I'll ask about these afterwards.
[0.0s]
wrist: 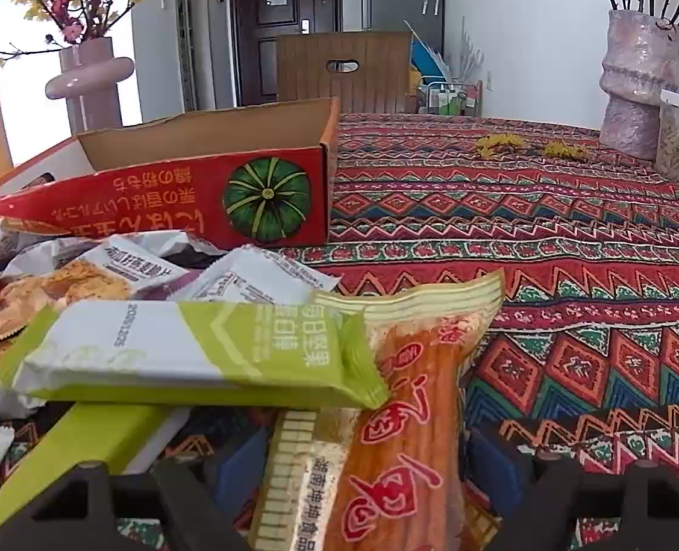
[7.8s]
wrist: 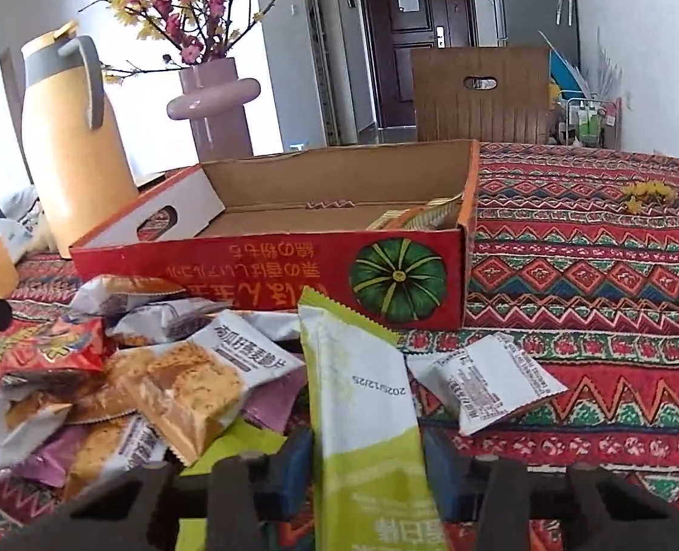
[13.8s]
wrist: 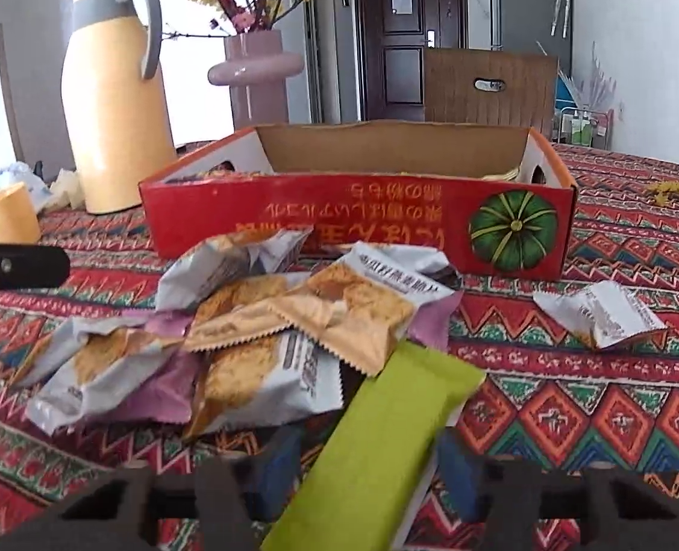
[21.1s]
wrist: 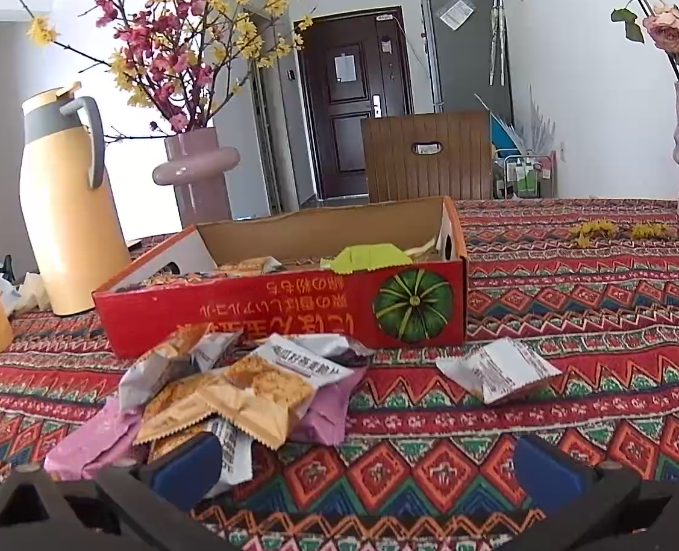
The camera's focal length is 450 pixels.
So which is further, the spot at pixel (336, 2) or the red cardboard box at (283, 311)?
The spot at pixel (336, 2).
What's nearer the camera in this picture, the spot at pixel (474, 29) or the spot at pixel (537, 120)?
The spot at pixel (537, 120).
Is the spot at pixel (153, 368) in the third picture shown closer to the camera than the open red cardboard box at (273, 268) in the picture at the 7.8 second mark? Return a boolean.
True
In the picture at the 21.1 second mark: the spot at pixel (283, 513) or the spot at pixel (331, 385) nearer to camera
The spot at pixel (283, 513).
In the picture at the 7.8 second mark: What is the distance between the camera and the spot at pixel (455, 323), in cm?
26.9 centimeters.
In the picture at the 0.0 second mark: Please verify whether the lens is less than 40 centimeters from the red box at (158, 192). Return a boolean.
True
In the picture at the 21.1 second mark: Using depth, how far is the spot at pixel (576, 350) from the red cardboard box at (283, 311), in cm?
22.6 centimeters.
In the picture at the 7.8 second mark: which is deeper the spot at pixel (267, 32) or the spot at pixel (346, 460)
The spot at pixel (267, 32).
